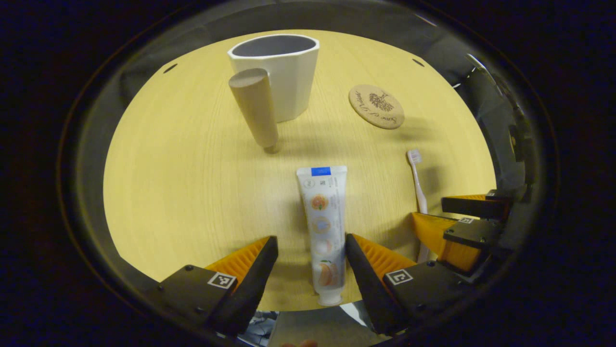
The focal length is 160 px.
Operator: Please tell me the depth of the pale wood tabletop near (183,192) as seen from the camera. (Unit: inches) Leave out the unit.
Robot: 6.1
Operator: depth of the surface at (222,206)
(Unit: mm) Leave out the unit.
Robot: 157
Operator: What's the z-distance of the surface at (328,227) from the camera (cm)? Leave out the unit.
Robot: 14.1
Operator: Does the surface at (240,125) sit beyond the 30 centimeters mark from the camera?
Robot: no
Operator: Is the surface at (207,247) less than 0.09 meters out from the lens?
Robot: no
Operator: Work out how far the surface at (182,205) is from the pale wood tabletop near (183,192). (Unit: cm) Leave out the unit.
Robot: 2.0
